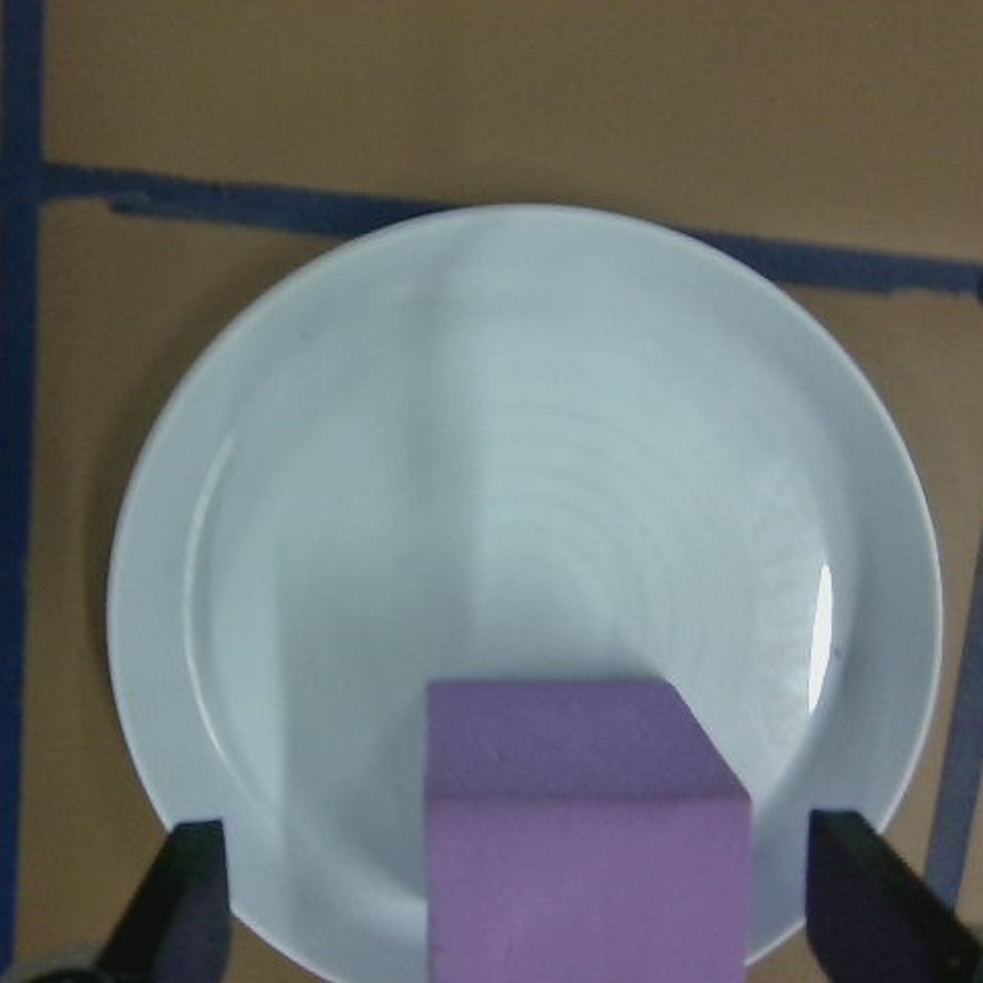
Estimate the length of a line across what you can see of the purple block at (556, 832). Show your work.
Actual size ≈ 6.1 cm
Endpoints: (426, 832), (748, 832)
Size in the image = 748 − 426 = 322 px
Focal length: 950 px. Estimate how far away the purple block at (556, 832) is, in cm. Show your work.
Depth = focal length × actual size ÷ size in the image = 950 × 6.1 ÷ 322 = 18.0 cm
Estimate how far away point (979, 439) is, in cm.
23.0
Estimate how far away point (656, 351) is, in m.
0.221
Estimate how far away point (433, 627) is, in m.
0.234
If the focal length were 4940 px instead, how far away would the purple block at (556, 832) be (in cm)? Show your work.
Depth = focal length × actual size ÷ size in the image = 4940 × 6.1 ÷ 322 = 93.6 cm
